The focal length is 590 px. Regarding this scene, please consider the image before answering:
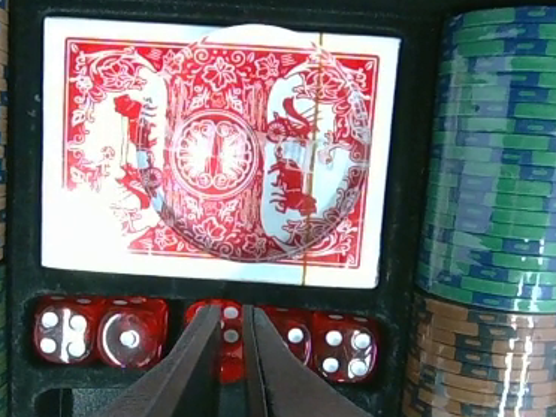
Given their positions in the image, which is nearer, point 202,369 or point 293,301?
point 202,369

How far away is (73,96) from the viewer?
149 mm

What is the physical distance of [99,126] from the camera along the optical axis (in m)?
0.150

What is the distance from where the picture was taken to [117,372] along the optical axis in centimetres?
16.1

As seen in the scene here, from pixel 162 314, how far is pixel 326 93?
0.242 feet

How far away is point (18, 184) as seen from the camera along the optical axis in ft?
0.497

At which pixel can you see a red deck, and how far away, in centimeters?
[218,147], 15.0 centimeters

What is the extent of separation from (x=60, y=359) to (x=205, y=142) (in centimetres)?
7.2

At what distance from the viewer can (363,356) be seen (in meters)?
0.160

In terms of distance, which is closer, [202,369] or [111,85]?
[202,369]

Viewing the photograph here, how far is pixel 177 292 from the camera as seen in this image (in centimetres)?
16.1

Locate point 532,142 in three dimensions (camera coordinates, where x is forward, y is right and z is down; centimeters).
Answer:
(13.5, 5.6, -1.4)

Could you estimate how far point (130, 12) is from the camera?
0.490ft

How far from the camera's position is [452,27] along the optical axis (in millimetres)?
146

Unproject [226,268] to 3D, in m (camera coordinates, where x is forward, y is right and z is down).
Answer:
(0.155, -0.014, 0.016)

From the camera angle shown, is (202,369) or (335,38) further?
(335,38)

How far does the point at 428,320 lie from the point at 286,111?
0.064 meters
